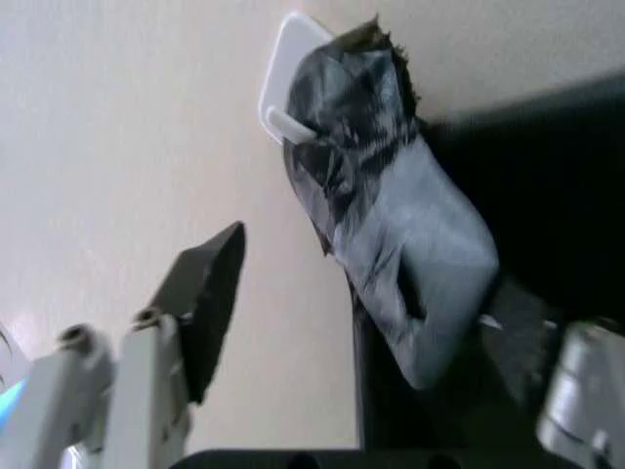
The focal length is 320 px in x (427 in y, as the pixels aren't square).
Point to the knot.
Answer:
(391,245)

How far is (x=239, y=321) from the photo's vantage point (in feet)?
0.825

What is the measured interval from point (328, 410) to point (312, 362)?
3.1cm

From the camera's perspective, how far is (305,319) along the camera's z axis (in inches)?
8.49

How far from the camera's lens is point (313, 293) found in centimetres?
20.6

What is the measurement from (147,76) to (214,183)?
7.7 cm

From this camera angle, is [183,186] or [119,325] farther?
[119,325]

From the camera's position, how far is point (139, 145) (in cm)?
25.4

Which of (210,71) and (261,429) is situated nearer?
(210,71)

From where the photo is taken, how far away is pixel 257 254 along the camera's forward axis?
0.727ft

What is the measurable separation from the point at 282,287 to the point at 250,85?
10.0 cm

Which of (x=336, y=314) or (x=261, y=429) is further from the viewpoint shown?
(x=261, y=429)

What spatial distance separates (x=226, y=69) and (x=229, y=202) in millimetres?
66

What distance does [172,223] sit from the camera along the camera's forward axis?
0.854 ft

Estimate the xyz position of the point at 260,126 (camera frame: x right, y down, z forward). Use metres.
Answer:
(-0.028, -0.051, 0.191)

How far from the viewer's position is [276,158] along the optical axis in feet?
0.625

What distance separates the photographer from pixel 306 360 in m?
0.226

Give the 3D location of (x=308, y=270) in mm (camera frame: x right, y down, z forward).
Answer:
(1, 15, 202)

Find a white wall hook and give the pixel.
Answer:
[283,88]
